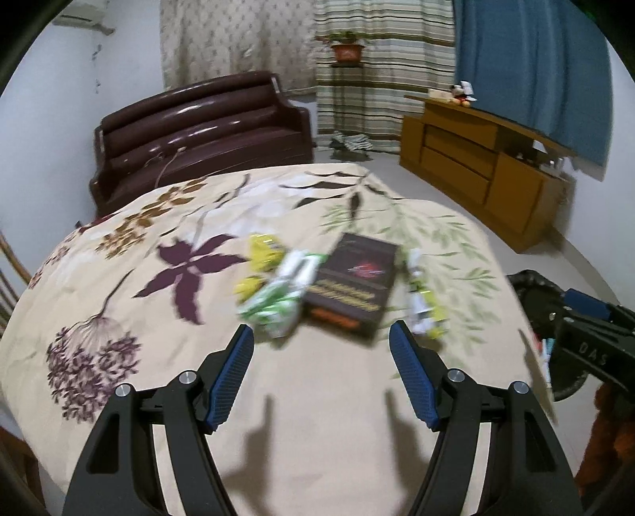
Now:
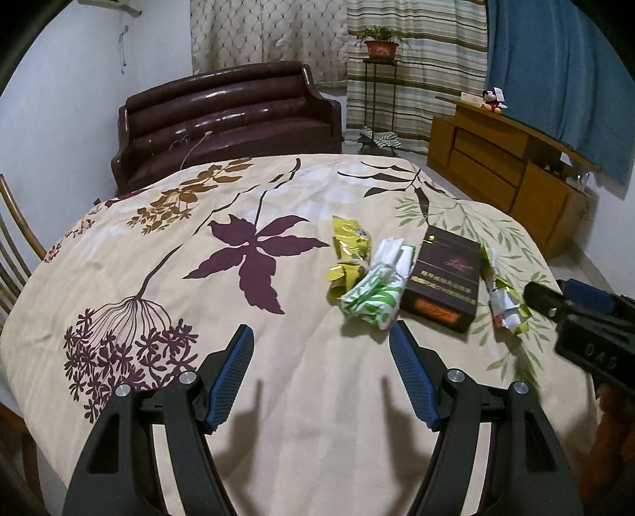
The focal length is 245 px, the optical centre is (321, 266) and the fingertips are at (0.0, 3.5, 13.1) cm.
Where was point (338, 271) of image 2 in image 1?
[244, 285]
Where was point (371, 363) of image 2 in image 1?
[268, 369]
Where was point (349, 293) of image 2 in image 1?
[245, 305]
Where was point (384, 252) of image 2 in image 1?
[285, 264]
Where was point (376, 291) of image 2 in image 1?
[271, 302]
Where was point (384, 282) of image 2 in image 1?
[281, 293]
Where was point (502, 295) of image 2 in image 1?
[416, 298]
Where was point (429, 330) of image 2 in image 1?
[332, 337]
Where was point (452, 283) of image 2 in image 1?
[354, 289]
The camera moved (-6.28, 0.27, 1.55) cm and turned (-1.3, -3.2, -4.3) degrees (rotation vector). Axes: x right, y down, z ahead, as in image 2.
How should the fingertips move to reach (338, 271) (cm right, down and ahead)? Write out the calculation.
In image 1: (244, 285)
Lens distortion: small
Corrected for the turn = (244, 285) rotated by (1.3, 3.2, 4.3) degrees = (258, 274)
Shift in x = 258 - 338 = -80 px
Pixels from centre = 258 - 321 = -63 px
Depth = (focal length × move right - pixels from centre × move ahead) / shift = (245 × (-6.28) - (-63) × 1.55) / (-80) = (-1538.6 - (-97.65)) / (-80) = -1440.95 / (-80) = 18.0 cm
Right of the camera = (x - centre x) × depth / focal length = (338 - 321) × 18.0 / 245 = 1.2 cm
Down from the camera = (y - centre y) × depth / focal length = (271 - 266) × 18.0 / 245 = 0.4 cm
Offset = (right, down, depth) - fingertips = (1.2, 0.4, 18.0) - (0.0, 3.5, 13.1) = (1.2, -3.1, 4.9) cm
Would the fingertips close on that exact spot? no
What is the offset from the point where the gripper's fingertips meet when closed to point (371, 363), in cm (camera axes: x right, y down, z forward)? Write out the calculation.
In image 1: (268, 369)
Lens distortion: too large to triangulate
Depth ≈ 14.0 cm
Right of the camera ≈ 3.1 cm
Down from the camera ≈ 6.0 cm
Offset = (right, down, depth) - fingertips = (3.1, 6.0, 14.0) - (0.0, 3.5, 13.1) = (3.1, 2.5, 0.9) cm
Would the fingertips close on that exact spot? no
